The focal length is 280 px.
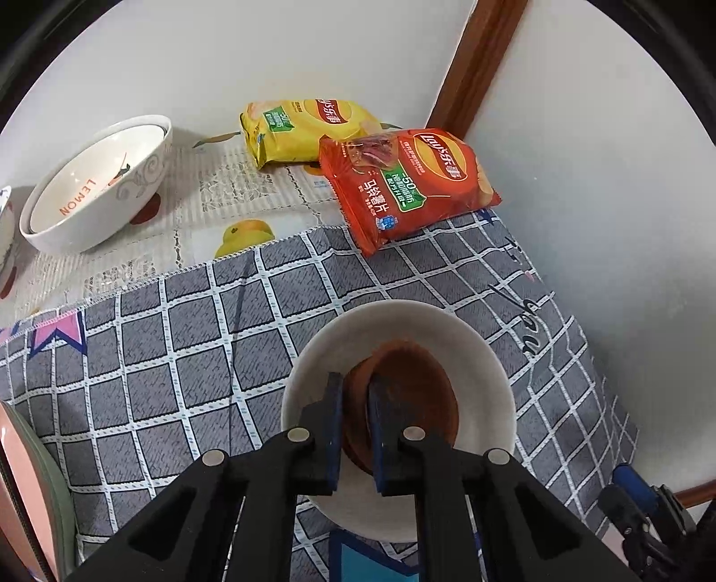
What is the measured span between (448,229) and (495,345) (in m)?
0.14

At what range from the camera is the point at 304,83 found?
283mm

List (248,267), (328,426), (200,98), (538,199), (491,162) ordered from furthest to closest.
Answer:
(491,162), (538,199), (200,98), (248,267), (328,426)

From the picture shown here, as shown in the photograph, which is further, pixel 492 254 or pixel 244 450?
pixel 492 254

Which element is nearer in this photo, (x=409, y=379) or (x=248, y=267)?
(x=409, y=379)

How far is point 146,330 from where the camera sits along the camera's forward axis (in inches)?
6.21

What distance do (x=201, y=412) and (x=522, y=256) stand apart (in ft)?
1.17

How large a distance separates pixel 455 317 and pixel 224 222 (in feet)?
0.65

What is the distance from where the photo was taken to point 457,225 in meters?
0.28

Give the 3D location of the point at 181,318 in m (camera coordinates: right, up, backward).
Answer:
(-0.121, -0.004, -0.167)

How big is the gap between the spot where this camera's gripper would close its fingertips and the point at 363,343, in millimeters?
25

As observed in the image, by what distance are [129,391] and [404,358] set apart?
181 mm

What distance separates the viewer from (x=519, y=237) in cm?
40.8

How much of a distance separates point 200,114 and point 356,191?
0.873 ft

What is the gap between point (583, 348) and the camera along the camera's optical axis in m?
0.23

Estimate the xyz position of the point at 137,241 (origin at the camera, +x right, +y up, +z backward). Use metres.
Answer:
(-0.193, 0.062, -0.184)

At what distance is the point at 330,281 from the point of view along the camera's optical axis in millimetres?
204

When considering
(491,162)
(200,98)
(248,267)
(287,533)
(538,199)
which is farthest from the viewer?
(491,162)

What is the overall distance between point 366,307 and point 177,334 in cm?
13.0

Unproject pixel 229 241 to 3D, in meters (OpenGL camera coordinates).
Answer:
(-0.099, 0.057, -0.202)

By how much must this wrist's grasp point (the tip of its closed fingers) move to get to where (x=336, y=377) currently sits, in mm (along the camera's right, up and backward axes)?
(-7, 7, 17)

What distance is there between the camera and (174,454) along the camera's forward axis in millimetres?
129

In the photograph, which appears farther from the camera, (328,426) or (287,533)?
(328,426)

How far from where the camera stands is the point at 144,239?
0.19 m

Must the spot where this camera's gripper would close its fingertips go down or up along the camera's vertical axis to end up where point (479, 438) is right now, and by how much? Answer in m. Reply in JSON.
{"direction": "down", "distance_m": 0.040}

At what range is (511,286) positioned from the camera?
0.803 feet

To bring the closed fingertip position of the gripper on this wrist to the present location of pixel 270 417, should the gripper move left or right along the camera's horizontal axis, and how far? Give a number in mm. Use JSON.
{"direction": "left", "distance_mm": 51}
